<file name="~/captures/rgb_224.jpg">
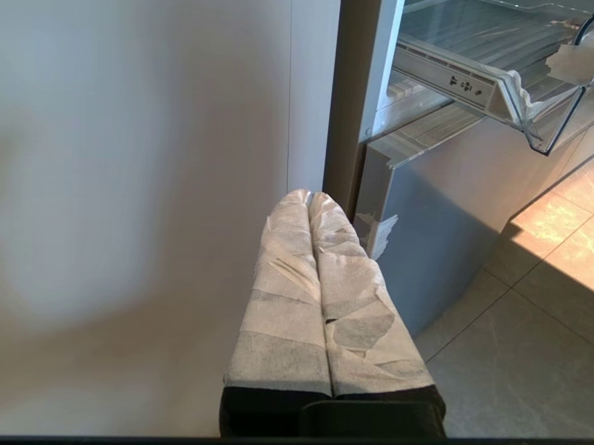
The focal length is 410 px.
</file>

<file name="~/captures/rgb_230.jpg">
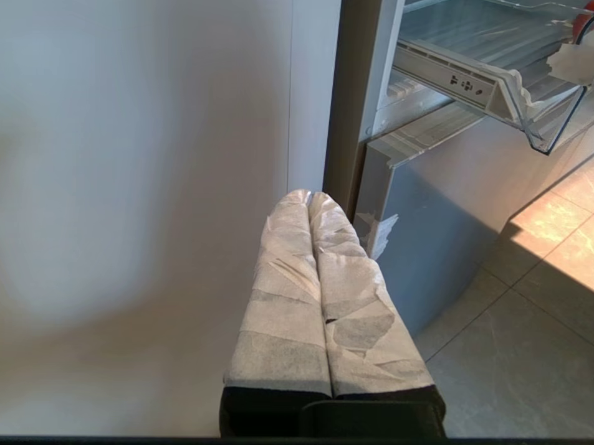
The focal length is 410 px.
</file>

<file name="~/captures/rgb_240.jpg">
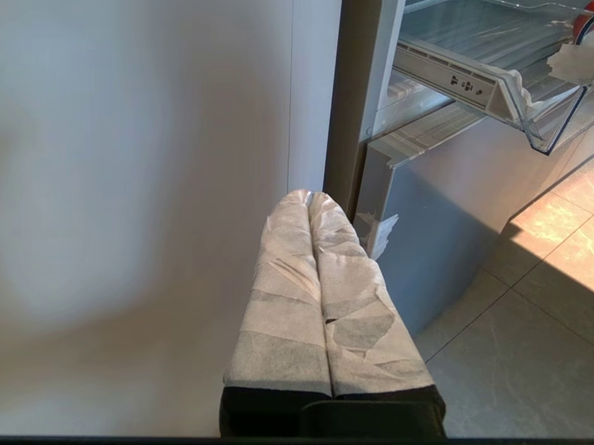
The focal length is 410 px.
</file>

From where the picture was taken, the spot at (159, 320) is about 500 millimeters away.
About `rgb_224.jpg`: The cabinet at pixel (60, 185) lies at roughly 317 millimeters from the camera.
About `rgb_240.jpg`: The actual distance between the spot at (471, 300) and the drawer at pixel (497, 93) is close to 976 millimeters.
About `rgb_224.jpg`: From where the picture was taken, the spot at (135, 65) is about 302 millimeters away.
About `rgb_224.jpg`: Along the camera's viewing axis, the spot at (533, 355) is 1177 millimeters out.
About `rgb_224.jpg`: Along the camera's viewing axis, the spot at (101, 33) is 273 millimeters out.
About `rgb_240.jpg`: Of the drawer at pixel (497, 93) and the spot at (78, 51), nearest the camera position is the spot at (78, 51).
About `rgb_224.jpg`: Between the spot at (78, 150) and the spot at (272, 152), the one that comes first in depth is the spot at (78, 150).
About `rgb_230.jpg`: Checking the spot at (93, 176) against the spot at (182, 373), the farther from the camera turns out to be the spot at (182, 373).
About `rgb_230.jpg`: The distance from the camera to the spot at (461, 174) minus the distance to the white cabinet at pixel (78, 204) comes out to 336 millimeters.
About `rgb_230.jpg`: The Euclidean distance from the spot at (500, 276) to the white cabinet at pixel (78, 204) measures 1344 millimeters.
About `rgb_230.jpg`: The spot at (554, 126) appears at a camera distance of 497 millimeters.
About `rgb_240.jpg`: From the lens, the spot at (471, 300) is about 1291 millimeters away.
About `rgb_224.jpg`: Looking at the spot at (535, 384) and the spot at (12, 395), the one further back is the spot at (535, 384).
